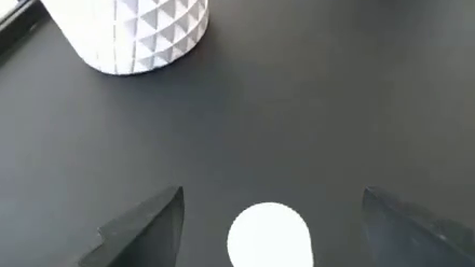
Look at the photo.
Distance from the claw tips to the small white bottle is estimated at 3.1 centimetres.
